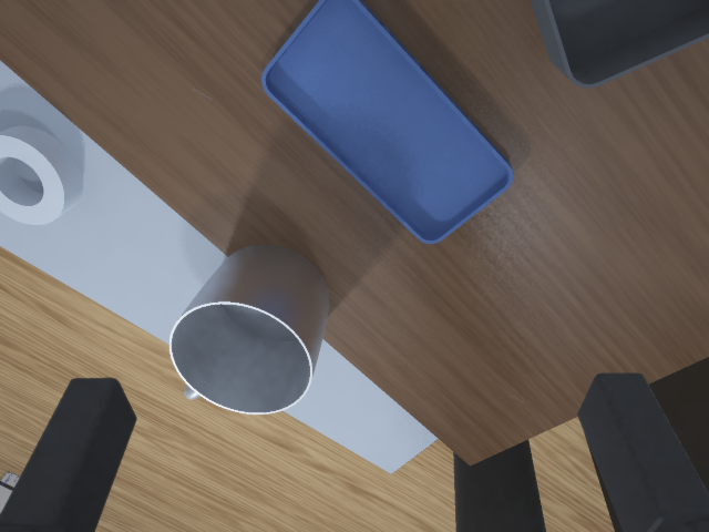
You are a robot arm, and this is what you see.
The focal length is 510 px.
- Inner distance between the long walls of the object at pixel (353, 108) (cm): 6.2 cm
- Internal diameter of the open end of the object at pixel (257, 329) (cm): 8.2 cm
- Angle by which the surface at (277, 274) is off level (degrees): 88 deg
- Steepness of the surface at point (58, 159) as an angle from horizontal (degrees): 90 deg
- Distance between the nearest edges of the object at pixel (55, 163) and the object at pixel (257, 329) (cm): 9.9 cm
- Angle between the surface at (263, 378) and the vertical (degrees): 2 deg
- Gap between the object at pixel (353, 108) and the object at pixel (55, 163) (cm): 13.9 cm
